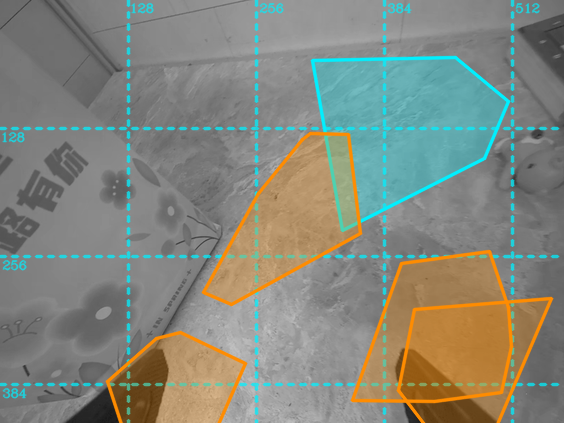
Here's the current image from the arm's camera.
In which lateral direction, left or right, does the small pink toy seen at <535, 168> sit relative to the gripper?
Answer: right
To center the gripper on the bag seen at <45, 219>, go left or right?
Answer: left
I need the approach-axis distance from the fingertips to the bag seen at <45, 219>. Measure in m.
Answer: 0.082
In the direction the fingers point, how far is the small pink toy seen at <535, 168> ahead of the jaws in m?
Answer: 0.146
